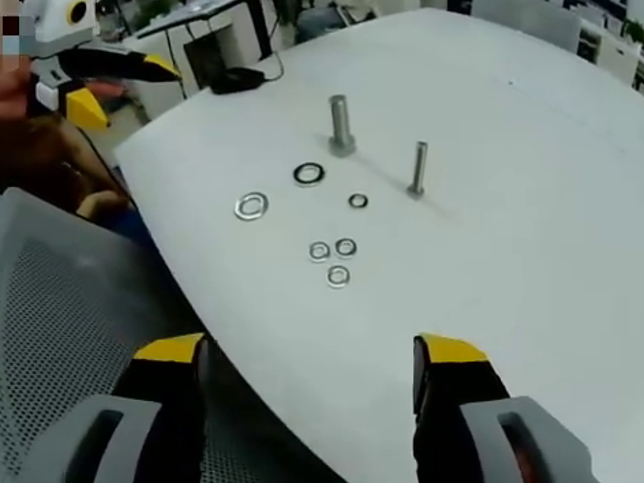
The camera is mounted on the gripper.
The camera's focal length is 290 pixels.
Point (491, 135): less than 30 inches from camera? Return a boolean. true
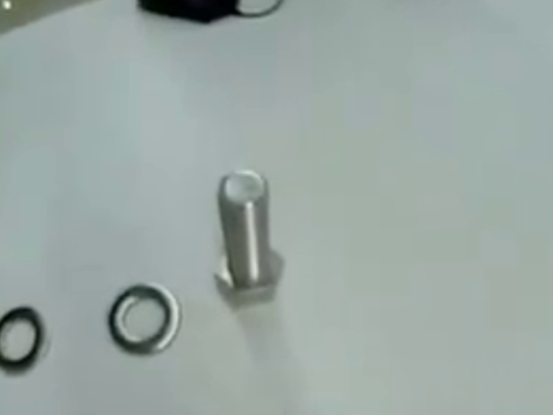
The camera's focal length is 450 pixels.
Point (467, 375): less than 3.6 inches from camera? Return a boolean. false
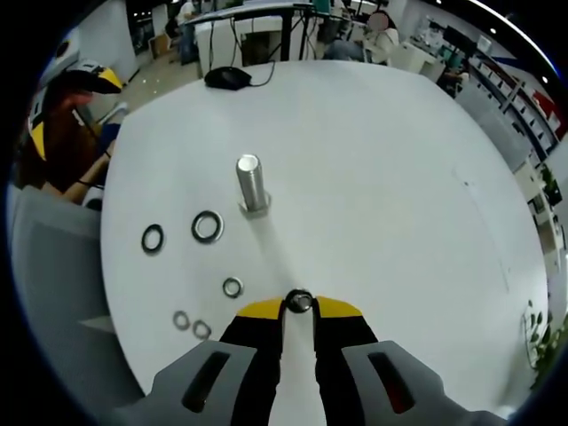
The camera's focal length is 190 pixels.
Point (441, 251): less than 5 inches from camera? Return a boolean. false
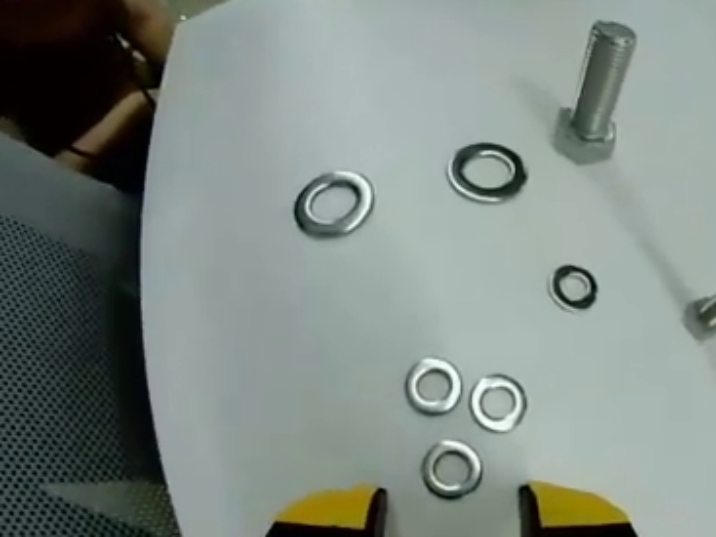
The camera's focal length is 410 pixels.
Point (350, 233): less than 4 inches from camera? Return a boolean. false
